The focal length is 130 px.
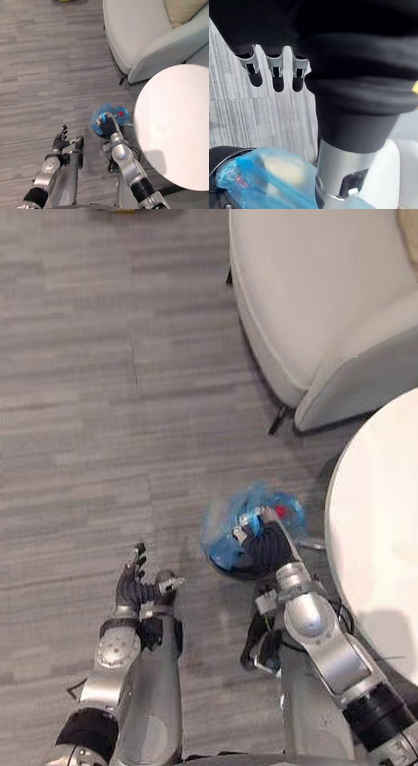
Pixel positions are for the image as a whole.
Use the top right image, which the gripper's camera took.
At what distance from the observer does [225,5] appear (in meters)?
0.054

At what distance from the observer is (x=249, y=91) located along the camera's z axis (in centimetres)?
60.1

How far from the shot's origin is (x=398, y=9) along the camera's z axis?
0.134ft

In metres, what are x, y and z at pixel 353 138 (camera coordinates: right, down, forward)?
(0.021, 0.018, 0.070)

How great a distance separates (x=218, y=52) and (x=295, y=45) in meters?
0.606

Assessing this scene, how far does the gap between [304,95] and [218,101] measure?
0.482 metres

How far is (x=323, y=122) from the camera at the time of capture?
0.074 meters

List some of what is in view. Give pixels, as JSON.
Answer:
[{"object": "single small black bin", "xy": [211, 160]}]

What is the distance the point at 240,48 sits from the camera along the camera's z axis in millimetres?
88

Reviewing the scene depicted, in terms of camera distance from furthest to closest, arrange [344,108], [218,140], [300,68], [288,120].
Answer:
1. [288,120]
2. [218,140]
3. [300,68]
4. [344,108]

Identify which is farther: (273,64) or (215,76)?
(215,76)

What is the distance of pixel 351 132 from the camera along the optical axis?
6.9 cm

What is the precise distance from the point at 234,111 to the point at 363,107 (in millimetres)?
599

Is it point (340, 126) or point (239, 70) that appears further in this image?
point (239, 70)

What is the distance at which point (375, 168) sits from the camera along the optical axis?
0.647 m

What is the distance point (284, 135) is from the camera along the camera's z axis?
728mm

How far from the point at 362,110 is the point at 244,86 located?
0.622m

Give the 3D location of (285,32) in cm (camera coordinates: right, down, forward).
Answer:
(-1.3, -3.4, 6.5)
